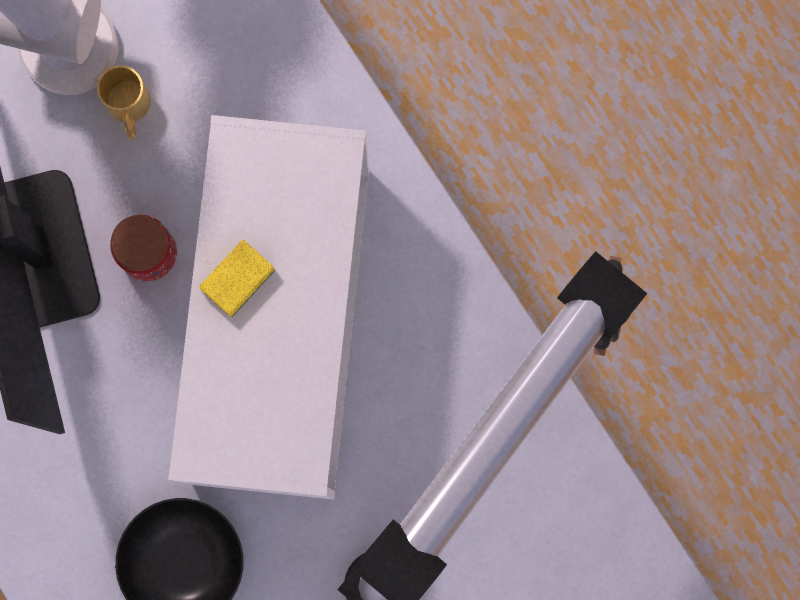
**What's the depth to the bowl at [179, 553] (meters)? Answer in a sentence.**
The range from the camera to the bowl at [179, 553] is 2.63 meters.

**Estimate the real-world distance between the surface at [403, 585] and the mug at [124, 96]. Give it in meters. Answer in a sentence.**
From the surface at [403, 585] to the mug at [124, 96] it is 0.95 meters.

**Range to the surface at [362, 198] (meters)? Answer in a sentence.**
Looking through the camera, the surface at [362, 198] is about 2.68 meters away.

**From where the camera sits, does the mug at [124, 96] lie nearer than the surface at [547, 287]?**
yes

